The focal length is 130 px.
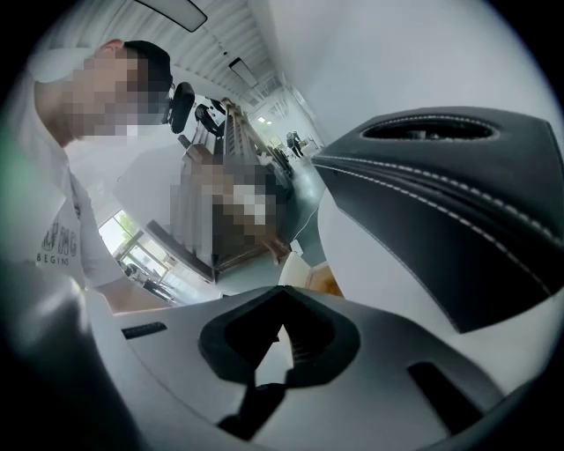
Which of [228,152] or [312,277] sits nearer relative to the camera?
[312,277]

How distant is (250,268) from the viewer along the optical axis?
63.50 inches

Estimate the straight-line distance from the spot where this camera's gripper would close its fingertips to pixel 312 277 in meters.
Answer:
0.247

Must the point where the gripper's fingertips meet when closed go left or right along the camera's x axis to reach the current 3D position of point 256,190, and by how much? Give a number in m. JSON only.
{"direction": "left", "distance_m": 0.238}

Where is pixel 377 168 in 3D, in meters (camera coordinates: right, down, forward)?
(0.056, -0.032, 0.068)

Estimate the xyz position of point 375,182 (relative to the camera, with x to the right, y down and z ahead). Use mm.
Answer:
(58, -24, 73)

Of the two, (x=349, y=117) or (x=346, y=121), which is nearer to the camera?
(x=349, y=117)

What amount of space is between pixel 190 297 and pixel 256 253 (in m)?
1.869

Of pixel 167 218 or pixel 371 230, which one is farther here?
pixel 167 218

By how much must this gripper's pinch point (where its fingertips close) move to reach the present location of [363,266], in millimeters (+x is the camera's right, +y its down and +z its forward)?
(93, -3, 22)

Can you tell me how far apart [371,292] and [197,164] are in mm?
1152

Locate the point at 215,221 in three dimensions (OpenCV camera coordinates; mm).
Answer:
(-1204, 7, 2161)

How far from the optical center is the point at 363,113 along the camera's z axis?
787mm

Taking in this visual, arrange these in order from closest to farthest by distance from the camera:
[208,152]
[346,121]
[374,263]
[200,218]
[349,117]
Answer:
1. [374,263]
2. [208,152]
3. [349,117]
4. [346,121]
5. [200,218]

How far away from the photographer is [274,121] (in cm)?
445.2

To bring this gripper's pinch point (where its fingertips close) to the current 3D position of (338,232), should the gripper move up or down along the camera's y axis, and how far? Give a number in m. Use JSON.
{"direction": "up", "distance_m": 0.037}

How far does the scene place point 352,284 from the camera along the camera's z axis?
4.84 inches

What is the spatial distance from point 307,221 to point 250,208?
78.1 cm

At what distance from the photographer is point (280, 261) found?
1384 mm

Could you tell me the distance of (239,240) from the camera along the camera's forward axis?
6.328 ft

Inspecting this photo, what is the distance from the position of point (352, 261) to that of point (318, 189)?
2.043 metres

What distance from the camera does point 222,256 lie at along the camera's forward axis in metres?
2.030

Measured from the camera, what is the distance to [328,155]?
126mm

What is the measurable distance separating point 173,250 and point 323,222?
208.0 cm

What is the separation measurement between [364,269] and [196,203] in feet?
9.074

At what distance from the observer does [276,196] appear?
231.7 cm

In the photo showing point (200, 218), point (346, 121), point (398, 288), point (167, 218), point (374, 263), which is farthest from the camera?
point (200, 218)
